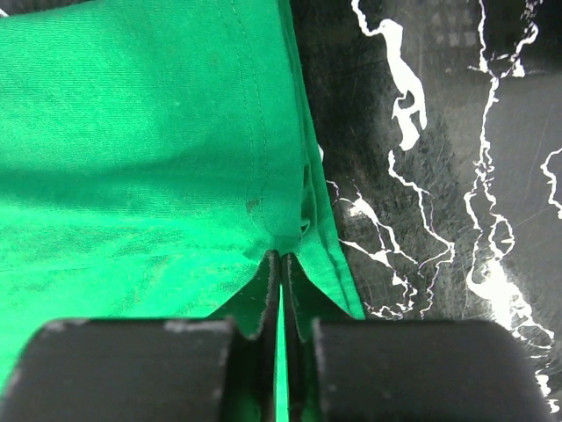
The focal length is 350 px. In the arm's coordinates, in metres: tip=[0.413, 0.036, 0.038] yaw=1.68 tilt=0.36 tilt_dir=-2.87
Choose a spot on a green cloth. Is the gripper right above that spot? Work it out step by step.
Green cloth: at (161, 163)
Going straight down, the gripper lands at: (284, 224)
Offset right in the image ≈ -0.049 m
Offset up in the image ≈ 0.040 m
Image right, in the arm's axes = (cos(yaw), sin(yaw)) = (cos(1.68), sin(1.68)) = (-0.109, 0.994)
Image up, in the arm's axes = (-sin(yaw), cos(yaw)) = (-0.994, -0.109)
Move = offset right × image right + offset up × image up = -0.049 × (-0.109, 0.994) + 0.040 × (-0.994, -0.109) = (-0.034, -0.053) m
Target = tip + move = (0.413, 0.036) + (-0.034, -0.053) = (0.379, -0.017) m
Distance to move = √((-0.034)² + (-0.053)²) = 0.063 m
Lined up (within 0.02 m)? 0.063 ≥ 0.02, so no
